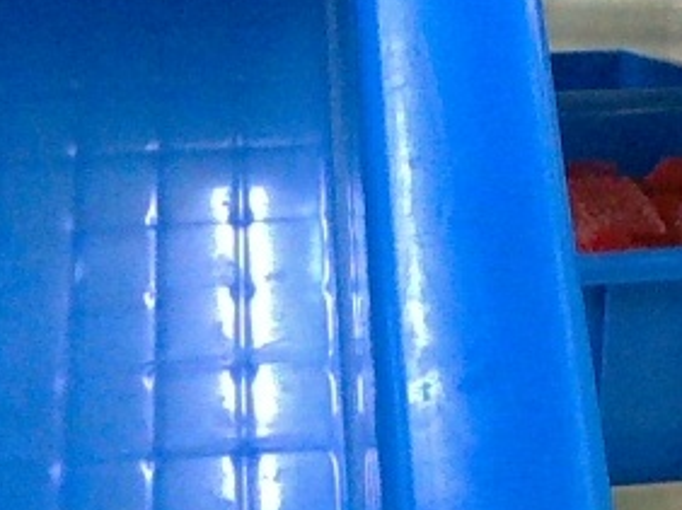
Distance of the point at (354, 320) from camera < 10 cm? No
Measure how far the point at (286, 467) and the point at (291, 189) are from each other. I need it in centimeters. 7.5 cm
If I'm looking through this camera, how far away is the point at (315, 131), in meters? 0.269 m
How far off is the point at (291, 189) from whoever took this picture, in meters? 0.261 m
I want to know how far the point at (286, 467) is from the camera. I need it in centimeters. 23.0 cm
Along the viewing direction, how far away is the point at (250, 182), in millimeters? 261 mm
